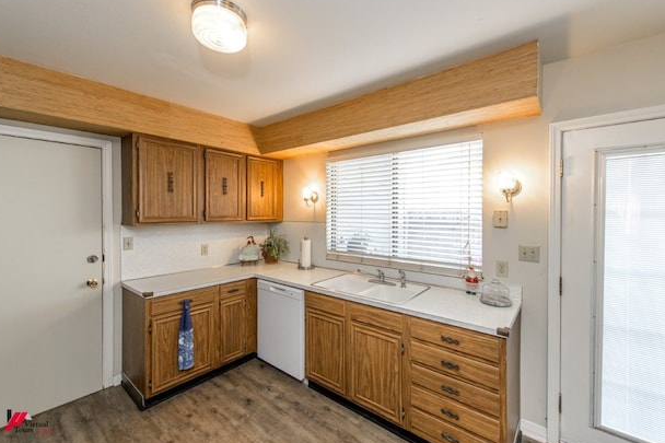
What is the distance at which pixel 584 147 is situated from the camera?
5.86 ft

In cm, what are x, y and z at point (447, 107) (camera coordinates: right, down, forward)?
(77, -76, 188)

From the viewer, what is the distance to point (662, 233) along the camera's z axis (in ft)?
5.22

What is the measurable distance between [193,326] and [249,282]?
2.07 feet

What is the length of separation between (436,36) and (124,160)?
2641 mm

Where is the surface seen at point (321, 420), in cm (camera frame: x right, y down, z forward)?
(-8, 147, 213)

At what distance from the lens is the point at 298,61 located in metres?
1.83

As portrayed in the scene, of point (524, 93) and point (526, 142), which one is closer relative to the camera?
point (524, 93)

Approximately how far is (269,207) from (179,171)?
42.8 inches

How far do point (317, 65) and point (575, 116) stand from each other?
169 cm

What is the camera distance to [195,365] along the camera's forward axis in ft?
8.26

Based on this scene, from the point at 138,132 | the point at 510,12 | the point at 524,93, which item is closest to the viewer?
the point at 510,12

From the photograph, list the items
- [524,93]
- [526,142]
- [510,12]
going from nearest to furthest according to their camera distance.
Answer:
[510,12] → [524,93] → [526,142]

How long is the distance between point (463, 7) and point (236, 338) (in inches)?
120

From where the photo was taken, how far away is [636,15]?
55.3 inches

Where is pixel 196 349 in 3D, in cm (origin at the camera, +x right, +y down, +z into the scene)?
(-119, 112, 253)

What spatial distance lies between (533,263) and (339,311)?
1.44 metres

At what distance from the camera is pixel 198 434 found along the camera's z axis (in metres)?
2.00

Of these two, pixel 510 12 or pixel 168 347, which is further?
pixel 168 347

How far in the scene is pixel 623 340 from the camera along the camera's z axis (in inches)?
67.6

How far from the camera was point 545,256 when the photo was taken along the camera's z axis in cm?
193

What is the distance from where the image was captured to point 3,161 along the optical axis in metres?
2.05
